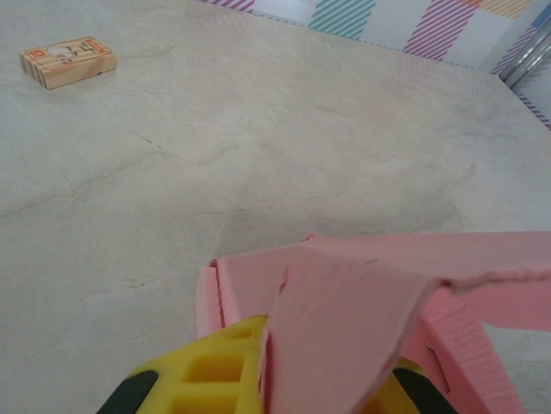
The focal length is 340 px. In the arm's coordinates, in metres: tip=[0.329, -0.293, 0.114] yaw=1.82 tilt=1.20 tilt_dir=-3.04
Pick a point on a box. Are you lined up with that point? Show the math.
Box: at (62, 64)
Spot straight below the gripper: (204, 405)
Offset right in the picture ≈ -0.135 m
Offset up in the picture ≈ 0.210 m
Picture right, in the arm's axes = (cos(yaw), sin(yaw)) = (cos(1.82), sin(1.82)) = (-0.247, 0.969)
Picture up, in the arm's axes = (-sin(yaw), cos(yaw)) = (-0.969, -0.247)
Move = offset right × picture right + offset up × picture up = -0.135 × (-0.247, 0.969) + 0.210 × (-0.969, -0.247) = (-0.170, -0.183) m
New position = tip + move = (0.329, -0.293) + (-0.170, -0.183) = (0.159, -0.476) m
Distance to move = √((-0.170)² + (-0.183)²) = 0.250 m
Lined up (within 0.02 m)? 0.250 ≥ 0.02, so no
